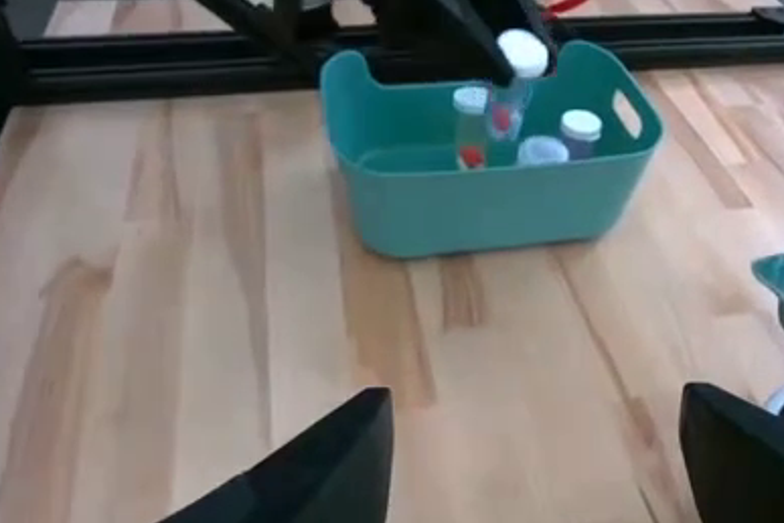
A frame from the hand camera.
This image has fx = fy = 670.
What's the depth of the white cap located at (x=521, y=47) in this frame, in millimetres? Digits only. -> 333
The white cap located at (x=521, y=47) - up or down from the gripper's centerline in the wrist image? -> up
